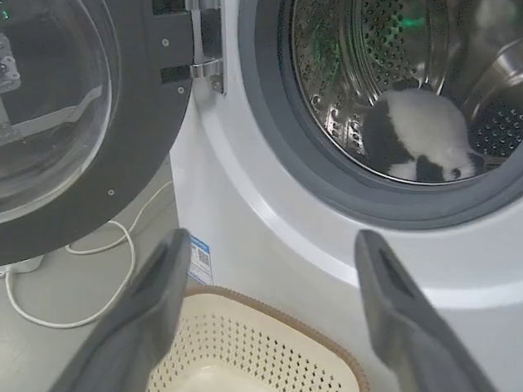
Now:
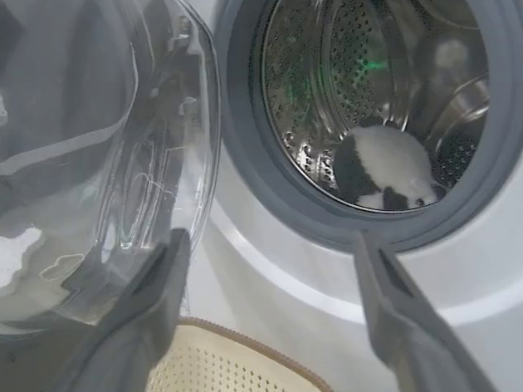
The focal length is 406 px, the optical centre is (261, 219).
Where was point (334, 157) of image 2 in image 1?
[364, 122]
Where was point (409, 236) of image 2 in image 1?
[448, 212]
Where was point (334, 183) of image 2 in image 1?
[362, 150]
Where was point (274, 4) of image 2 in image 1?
out of view
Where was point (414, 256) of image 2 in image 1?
[451, 233]
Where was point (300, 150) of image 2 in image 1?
[328, 114]
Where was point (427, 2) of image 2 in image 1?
out of view
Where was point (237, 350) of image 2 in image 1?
[260, 319]
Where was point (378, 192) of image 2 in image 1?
[412, 161]
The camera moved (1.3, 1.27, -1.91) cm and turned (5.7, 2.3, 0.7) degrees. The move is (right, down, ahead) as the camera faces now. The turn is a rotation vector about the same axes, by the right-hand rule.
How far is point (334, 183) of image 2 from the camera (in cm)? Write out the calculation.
Match in image 1: (362, 150)
Lens distortion: small
Corrected for the turn = (362, 150) rotated by (-5.7, -2.3, -0.7) degrees = (343, 190)
Shift in x = 343 - 334 = 9 px, too small to triangulate
Depth by eye: about 66.3 cm
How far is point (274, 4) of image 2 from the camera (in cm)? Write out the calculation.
Match in image 1: out of view, so can't triangulate
Depth by eye: about 46.3 cm
